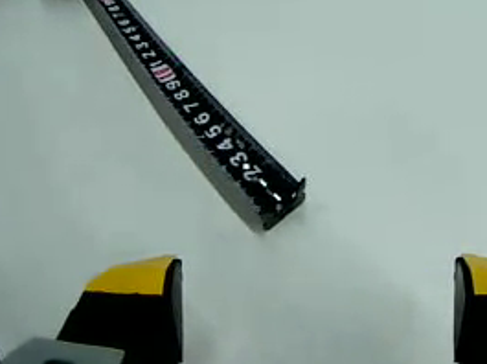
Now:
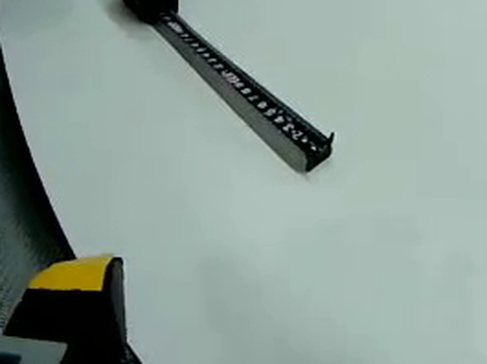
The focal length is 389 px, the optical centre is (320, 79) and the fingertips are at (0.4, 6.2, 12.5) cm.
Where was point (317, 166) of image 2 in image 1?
[279, 222]
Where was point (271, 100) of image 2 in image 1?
[216, 111]
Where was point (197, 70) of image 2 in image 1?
[125, 59]
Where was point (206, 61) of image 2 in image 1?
[134, 47]
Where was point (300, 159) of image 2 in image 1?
[255, 214]
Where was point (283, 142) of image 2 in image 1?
[232, 187]
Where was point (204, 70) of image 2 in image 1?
[131, 62]
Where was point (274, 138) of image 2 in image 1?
[220, 179]
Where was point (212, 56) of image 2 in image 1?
[143, 38]
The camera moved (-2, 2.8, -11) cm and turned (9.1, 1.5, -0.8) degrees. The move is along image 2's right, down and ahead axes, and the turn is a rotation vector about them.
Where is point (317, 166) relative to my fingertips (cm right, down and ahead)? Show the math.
In image 1: (279, 222)
Lens distortion: small
Without the rotation = (279, 222) rotated by (-9.1, -1.5, 0.8) degrees = (263, 297)
Disparity in y = 297 - 166 = 131 px
Pixels from centre = 297 - 79 = 218 px
Depth = (focal length * move down - pixels from centre * move ahead) / disparity = (389 * 2.8 - 218 * (-11)) / 131 = (1089.2 - (-2398)) / 131 = 3487.2 / 131 = 26.6 cm
Right of the camera ~ -0.2 cm
Down from the camera ~ 6.1 cm
Offset = (right, down, depth) - fingertips = (-0.2, 6.1, 26.6) - (0.4, 6.2, 12.5) = (-0.6, -0.1, 14.1) cm
Would the fingertips close on that exact spot? no
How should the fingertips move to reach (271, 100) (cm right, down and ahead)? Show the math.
In image 1: (216, 111)
Lens distortion: small
Without the rotation = (216, 111) rotated by (-9.1, -1.5, 0.8) degrees = (201, 173)
Disparity in y = 173 - 100 = 73 px
Pixels from centre = 173 - 79 = 94 px
Depth = (focal length * move down - pixels from centre * move ahead) / disparity = (389 * 2.8 - 94 * (-11)) / 73 = (1089.2 - (-1034)) / 73 = 2123.2 / 73 = 29.1 cm
Right of the camera = (x - centre x) * depth / focal length = (271 - 320) * 29.1 / 389 = -3.7 cm
Down from the camera = (y - centre y) * depth / focal length = (100 - 79) * 29.1 / 389 = 1.6 cm
Offset = (right, down, depth) - fingertips = (-3.7, 1.6, 29.1) - (0.4, 6.2, 12.5) = (-4.1, -4.6, 16.6) cm
Would the fingertips close on that exact spot? no
